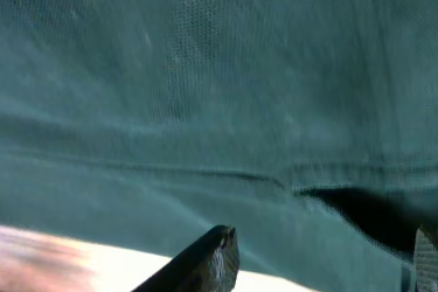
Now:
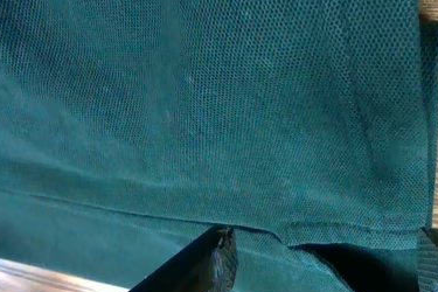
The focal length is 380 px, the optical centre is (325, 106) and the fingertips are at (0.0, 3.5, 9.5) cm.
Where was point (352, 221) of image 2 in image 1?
[363, 160]
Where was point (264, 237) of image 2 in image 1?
[265, 184]
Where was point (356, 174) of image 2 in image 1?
[370, 101]
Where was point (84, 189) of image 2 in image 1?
[65, 141]
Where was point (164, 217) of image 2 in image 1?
[154, 168]
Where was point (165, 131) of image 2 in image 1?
[146, 61]
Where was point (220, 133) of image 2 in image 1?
[210, 59]
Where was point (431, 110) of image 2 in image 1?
out of view
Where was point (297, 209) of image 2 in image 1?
[301, 150]
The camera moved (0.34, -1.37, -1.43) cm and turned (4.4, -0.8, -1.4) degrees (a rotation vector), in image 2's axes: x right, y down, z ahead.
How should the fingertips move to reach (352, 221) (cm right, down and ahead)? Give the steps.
Same point in image 1: (363, 160)
Lens distortion: small
Without the rotation = (363, 160) rotated by (-4.4, 0.8, 1.4) degrees = (367, 191)
Shift in y = 191 − 221 = -30 px
Pixels from centre = 191 − 106 = 85 px
Depth = (focal length × move down − pixels from centre × move ahead) ÷ shift = (380 × (-1.37) − 85 × (-1.43)) ÷ (-30) = (-520.6 − (-121.55)) ÷ (-30) = -399.05 ÷ (-30) = 13.3 cm
Right of the camera = (x − centre x) × depth ÷ focal length = (352 − 325) × 13.3 ÷ 380 = 0.9 cm
Down from the camera = (y − centre y) × depth ÷ focal length = (221 − 106) × 13.3 ÷ 380 = 4.0 cm
Offset = (right, down, depth) − fingertips = (0.9, 4.0, 13.3) − (0.0, 3.5, 9.5) = (0.9, 0.5, 3.8) cm
Would closing now pinch that exact spot? no
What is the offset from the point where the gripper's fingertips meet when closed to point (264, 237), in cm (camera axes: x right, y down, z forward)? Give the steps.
Same point in image 1: (265, 184)
Lens distortion: small
Without the rotation = (265, 184) rotated by (-4.4, 0.8, 1.4) degrees = (267, 213)
Shift in y = 213 − 237 = -24 px
Pixels from centre = 213 − 106 = 107 px
Depth = (focal length × move down − pixels from centre × move ahead) ÷ shift = (380 × (-1.37) − 107 × (-1.43)) ÷ (-24) = (-520.6 − (-153.01)) ÷ (-24) = -367.59 ÷ (-24) = 15.3 cm
Right of the camera = (x − centre x) × depth ÷ focal length = (264 − 325) × 15.3 ÷ 380 = -2.5 cm
Down from the camera = (y − centre y) × depth ÷ focal length = (237 − 106) × 15.3 ÷ 380 = 5.3 cm
Offset = (right, down, depth) − fingertips = (-2.5, 5.3, 15.3) − (0.0, 3.5, 9.5) = (-2.5, 1.8, 5.8) cm
Would closing now pinch that exact spot? no
